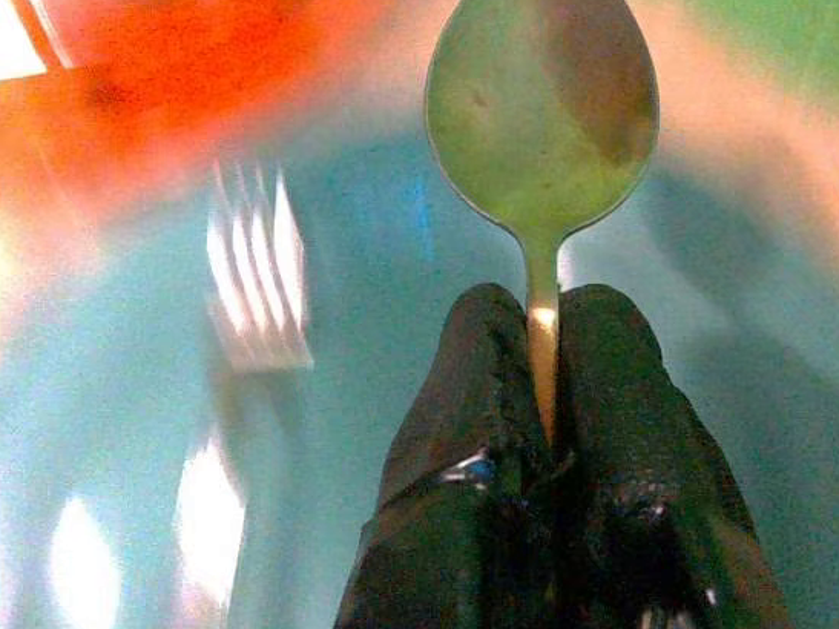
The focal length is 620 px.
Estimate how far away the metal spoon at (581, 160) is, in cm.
12.1
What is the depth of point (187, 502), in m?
0.140
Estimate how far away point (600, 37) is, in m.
0.118
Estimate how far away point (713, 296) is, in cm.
14.9
